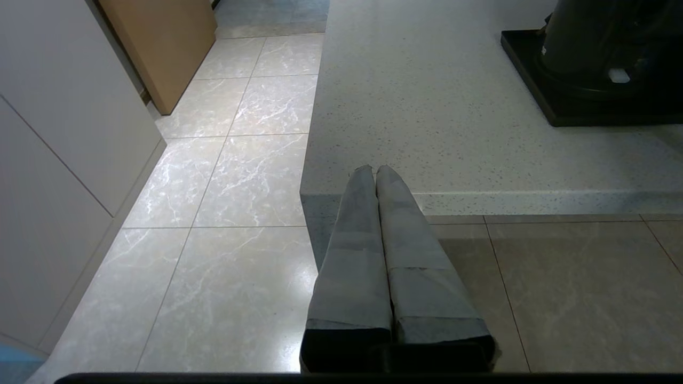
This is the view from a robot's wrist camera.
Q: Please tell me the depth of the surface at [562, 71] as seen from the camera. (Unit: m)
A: 0.47
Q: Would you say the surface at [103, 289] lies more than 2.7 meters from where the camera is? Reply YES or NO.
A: NO.
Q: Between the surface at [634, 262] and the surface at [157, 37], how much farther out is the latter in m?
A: 0.76
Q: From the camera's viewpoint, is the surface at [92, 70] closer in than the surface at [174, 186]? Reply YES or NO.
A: YES.
